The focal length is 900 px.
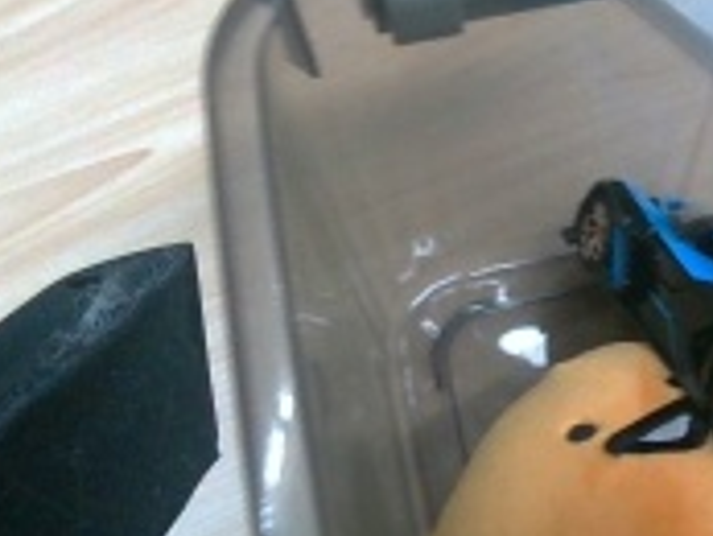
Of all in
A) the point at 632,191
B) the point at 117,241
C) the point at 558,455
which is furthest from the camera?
the point at 117,241

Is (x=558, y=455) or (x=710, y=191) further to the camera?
(x=710, y=191)

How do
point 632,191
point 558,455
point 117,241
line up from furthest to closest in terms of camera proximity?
1. point 117,241
2. point 632,191
3. point 558,455

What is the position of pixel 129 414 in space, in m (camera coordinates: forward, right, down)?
(0.081, -0.018, 0.012)

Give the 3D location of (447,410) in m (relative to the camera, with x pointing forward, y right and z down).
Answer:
(0.270, 0.028, 0.043)

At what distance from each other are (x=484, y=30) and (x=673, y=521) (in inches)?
4.66

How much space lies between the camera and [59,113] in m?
0.34

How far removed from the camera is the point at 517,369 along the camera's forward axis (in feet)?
0.89

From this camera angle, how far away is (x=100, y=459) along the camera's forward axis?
7.7cm

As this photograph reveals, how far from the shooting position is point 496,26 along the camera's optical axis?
206 mm

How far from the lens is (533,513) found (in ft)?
0.55

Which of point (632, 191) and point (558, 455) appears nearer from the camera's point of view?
point (558, 455)

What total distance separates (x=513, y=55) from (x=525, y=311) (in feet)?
0.30

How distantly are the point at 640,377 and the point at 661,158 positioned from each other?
13.4 cm

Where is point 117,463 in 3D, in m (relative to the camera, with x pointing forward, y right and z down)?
(0.079, -0.019, 0.016)

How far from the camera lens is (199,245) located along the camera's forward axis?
0.31 metres

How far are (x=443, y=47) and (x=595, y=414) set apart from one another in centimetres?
9.2

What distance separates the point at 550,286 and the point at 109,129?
0.537 feet

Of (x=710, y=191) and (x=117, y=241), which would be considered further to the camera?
(x=117, y=241)

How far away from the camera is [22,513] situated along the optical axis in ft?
0.23

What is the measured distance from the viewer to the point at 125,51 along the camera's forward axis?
35.1 centimetres

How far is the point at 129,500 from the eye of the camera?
0.265 feet

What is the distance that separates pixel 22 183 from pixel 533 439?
0.22 m
